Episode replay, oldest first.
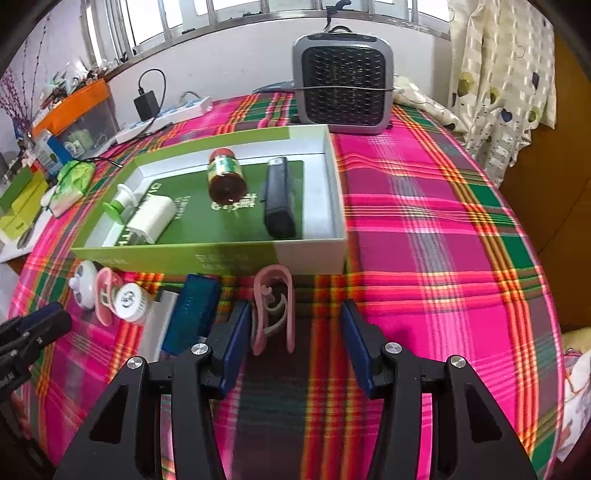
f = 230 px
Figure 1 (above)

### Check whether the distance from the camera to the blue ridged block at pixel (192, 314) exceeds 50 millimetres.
Yes.

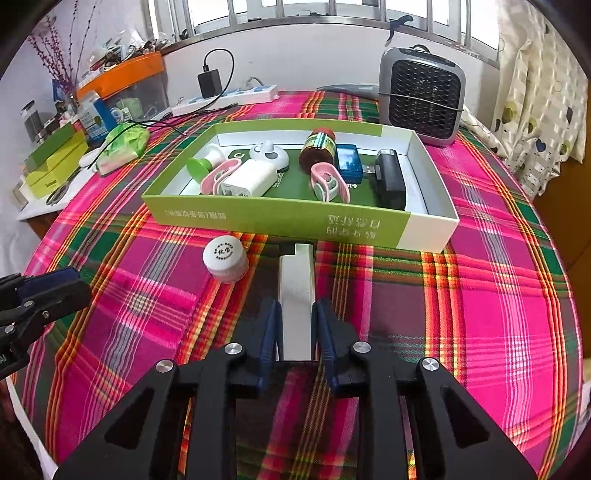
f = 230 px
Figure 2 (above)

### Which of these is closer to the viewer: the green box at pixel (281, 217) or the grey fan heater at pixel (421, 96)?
The green box.

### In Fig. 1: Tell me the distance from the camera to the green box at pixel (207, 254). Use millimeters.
125 millimetres.

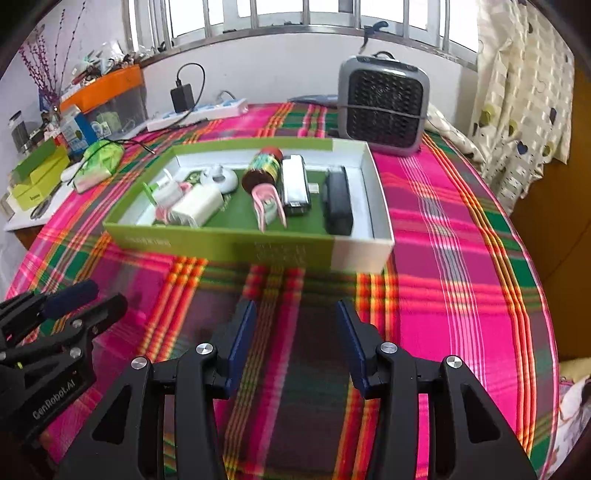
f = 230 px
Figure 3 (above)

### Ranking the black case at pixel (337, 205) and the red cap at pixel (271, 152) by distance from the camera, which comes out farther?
The red cap.

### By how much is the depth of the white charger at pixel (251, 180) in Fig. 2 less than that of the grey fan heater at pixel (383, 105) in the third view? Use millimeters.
43 millimetres.

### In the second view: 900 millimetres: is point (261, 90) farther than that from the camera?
No.

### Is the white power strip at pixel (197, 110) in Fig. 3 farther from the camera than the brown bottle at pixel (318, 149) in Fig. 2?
Yes.

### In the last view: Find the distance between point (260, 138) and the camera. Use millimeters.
230 millimetres.

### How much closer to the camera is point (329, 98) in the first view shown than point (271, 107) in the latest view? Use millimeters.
223 millimetres.

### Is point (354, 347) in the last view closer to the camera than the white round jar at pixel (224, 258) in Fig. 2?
Yes.

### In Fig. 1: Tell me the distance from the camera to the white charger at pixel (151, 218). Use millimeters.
161 millimetres.

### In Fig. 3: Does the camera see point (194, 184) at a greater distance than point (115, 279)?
Yes.

